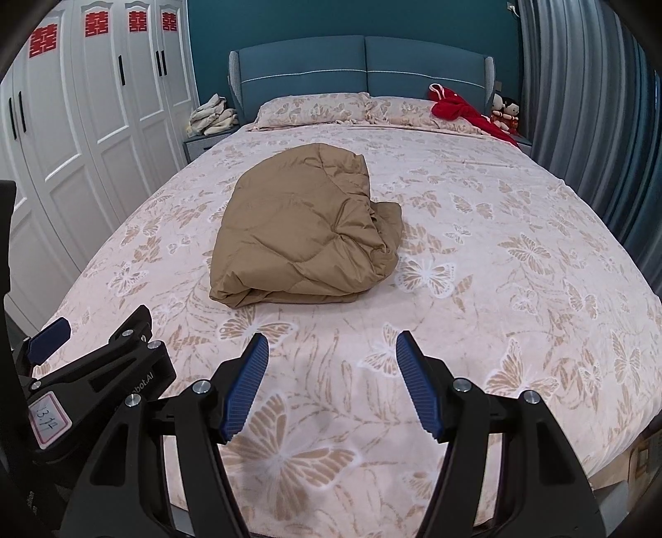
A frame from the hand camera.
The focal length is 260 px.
Are the camera and the red garment @ x=464, y=112 separated by more than 500mm? yes
How far does the point at x=217, y=351 lie from the point of view of this shot? 314mm
Can you tell how far the point at x=283, y=323 is from the camera? 349mm
Between the point at x=259, y=60 and the point at x=351, y=464, which is further from where the shot was taken? the point at x=259, y=60
What's the depth to the point at x=440, y=78? 1278mm
the point at x=159, y=360 further from lens than the point at x=259, y=222 no
